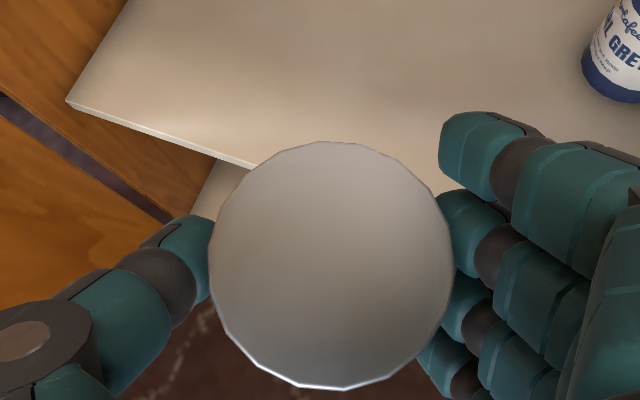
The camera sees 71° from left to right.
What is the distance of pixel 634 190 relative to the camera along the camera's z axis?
91 mm

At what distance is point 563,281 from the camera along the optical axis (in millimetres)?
111

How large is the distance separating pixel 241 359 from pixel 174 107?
0.55 metres

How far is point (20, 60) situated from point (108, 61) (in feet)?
0.29

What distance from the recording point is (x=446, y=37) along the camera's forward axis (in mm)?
450

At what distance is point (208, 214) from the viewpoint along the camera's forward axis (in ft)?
2.66

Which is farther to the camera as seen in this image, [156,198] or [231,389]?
[231,389]

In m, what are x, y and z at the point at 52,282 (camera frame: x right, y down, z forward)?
(-0.313, 0.097, 0.528)

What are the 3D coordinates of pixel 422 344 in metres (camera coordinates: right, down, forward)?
(0.032, 0.045, 0.140)

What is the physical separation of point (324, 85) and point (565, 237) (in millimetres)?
365

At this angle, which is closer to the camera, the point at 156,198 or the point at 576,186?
the point at 576,186

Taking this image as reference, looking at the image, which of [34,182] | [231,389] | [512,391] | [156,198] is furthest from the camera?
[231,389]

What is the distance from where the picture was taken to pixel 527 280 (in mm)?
119

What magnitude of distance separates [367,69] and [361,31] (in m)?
0.05

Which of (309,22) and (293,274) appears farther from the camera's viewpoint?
(309,22)

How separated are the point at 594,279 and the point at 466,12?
0.44 meters

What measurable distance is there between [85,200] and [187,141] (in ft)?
0.63

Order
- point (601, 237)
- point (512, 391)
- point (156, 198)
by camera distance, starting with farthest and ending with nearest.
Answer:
point (156, 198), point (512, 391), point (601, 237)

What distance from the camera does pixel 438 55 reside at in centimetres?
44.4

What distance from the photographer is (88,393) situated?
9.5 centimetres

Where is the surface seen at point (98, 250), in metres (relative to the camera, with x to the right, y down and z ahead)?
(-0.290, 0.066, 0.591)

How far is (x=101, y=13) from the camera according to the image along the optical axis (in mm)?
479

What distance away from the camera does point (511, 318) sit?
0.13 meters
